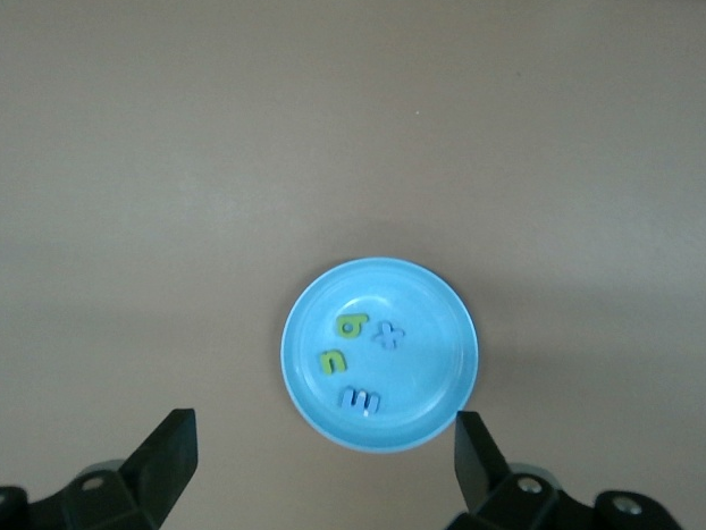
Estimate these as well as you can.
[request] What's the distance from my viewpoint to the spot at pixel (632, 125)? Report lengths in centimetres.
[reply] 45.2 centimetres
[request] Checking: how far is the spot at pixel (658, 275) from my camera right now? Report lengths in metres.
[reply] 0.457 metres
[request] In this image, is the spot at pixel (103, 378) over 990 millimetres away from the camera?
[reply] nope
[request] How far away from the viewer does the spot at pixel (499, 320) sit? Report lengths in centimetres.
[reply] 46.5 centimetres
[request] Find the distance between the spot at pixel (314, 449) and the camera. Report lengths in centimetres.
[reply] 47.8 centimetres
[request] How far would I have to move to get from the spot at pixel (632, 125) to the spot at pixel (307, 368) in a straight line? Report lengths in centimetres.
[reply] 42.3 centimetres
